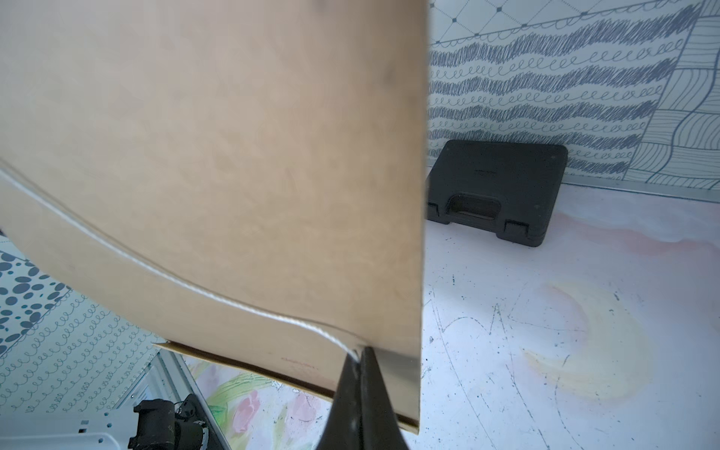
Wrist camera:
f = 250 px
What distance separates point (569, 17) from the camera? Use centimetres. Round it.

34 centimetres.

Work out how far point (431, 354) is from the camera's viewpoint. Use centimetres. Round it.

42 centimetres.

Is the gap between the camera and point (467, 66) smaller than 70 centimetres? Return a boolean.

True

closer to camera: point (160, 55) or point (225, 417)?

Point (160, 55).

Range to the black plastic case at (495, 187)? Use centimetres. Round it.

47 centimetres.

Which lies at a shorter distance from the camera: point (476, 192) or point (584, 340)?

Point (584, 340).

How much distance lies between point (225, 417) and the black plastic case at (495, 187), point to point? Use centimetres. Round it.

68 centimetres.

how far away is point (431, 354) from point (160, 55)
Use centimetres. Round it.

47 centimetres.

